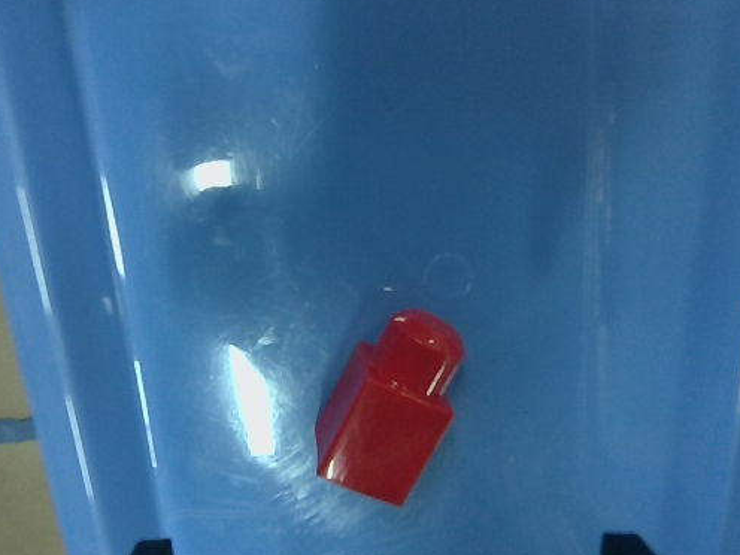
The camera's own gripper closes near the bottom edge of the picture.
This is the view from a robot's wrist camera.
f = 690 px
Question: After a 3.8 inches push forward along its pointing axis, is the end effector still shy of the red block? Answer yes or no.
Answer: no

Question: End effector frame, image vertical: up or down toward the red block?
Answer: up

